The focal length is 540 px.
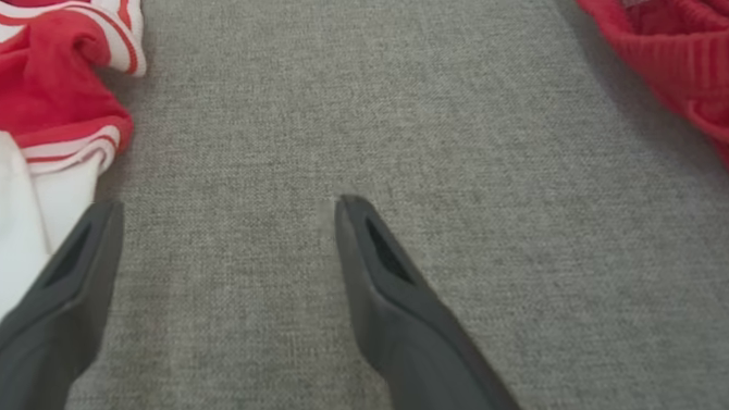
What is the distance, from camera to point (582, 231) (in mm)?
142

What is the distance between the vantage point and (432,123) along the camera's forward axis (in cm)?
16.2

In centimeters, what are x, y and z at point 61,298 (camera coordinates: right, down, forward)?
(-4.7, 1.5, 7.5)

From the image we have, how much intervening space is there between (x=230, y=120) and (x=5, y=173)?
6.6 cm

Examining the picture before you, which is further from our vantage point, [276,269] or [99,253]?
[276,269]

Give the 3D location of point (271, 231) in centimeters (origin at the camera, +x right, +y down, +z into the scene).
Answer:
(-2.4, 0.7, 13.5)

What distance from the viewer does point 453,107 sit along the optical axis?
0.167m

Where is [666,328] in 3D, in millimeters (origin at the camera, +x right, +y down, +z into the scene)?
(63, 26, 128)

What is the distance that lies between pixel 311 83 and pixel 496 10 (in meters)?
0.076

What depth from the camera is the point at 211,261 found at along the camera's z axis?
0.128 meters

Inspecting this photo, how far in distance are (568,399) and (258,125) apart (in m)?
0.104

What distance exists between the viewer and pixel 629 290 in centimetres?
13.3

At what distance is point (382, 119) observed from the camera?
162 mm

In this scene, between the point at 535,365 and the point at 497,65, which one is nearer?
the point at 535,365

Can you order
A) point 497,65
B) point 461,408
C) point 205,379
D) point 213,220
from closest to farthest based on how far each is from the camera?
point 461,408 < point 205,379 < point 213,220 < point 497,65

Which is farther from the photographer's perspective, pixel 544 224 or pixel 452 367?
pixel 544 224

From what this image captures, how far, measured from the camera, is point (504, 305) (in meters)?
0.128

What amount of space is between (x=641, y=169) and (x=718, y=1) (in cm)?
5.4

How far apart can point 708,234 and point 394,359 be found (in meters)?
0.098

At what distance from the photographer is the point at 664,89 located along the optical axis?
15.7cm

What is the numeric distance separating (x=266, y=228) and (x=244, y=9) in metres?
0.106

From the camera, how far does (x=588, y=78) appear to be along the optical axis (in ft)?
0.584

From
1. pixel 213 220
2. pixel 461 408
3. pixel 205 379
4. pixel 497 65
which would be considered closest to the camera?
pixel 461 408
